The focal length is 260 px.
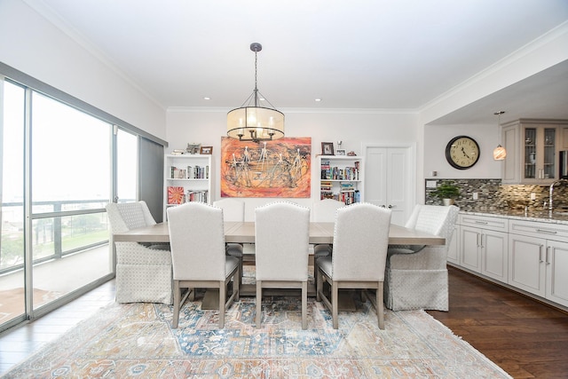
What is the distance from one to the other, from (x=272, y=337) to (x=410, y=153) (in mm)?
3907

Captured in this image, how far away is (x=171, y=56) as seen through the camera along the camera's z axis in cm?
273

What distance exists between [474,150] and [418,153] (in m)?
0.88

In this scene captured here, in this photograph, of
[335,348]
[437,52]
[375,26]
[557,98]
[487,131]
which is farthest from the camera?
[487,131]

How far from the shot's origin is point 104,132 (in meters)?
3.03

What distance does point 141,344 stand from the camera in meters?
1.79

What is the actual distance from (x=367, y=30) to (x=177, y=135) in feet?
11.3

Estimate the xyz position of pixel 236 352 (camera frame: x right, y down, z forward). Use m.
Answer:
(-0.32, 1.08, 1.70)

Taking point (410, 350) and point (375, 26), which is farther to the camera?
point (375, 26)

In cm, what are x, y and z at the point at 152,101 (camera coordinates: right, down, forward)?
(-203, -136, 395)

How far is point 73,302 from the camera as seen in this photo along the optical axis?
2.49 metres

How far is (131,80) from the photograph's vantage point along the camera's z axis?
3.32m

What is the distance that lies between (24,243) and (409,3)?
11.6ft

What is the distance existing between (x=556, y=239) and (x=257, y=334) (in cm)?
290

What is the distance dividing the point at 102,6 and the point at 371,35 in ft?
7.38

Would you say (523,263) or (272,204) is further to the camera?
(523,263)

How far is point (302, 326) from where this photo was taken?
2.01 meters

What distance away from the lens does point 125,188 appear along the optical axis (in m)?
3.42

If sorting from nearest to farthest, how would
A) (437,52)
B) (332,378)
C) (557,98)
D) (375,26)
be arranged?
(332,378)
(375,26)
(437,52)
(557,98)

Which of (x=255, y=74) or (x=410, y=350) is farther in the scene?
(x=255, y=74)

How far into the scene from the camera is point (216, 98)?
12.9ft

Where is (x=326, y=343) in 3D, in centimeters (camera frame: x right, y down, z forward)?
(30, 109, 180)

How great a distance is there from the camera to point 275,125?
2473 millimetres
